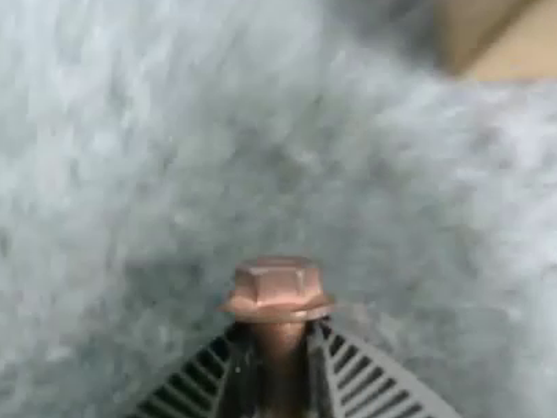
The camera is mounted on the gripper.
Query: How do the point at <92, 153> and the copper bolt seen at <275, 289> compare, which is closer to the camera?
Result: the copper bolt seen at <275, 289>
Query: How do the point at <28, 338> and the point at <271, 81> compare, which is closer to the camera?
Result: the point at <28, 338>
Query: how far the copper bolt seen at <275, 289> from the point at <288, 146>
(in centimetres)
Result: about 5.0 centimetres
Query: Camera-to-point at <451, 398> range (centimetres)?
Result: about 14.8 centimetres
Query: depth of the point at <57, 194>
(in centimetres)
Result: about 15.1 centimetres
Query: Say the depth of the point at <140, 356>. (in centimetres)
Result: about 14.4 centimetres
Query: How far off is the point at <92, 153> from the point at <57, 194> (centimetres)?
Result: about 1.3 centimetres
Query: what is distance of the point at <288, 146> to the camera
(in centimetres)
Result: about 16.1 centimetres
